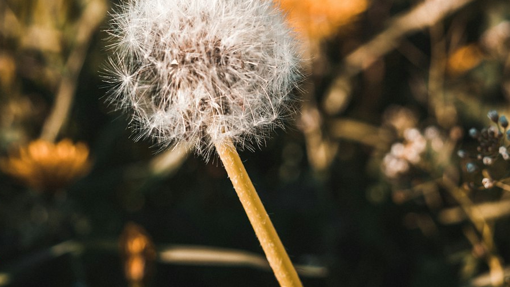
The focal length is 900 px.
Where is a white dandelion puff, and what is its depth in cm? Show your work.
Pixel: (202, 57)
Edges: (113, 31), (293, 86)
Apparent size = sqrt((293 - 113)^2 + (86 - 31)^2) = 188 px
True size: about 4.2 cm
Distance from the camera = focal length * true size / apparent size = 900 * 4.2 / 188 = 20.1 cm
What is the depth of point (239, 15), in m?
0.198
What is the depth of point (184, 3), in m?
0.200
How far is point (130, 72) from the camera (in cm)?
21.3
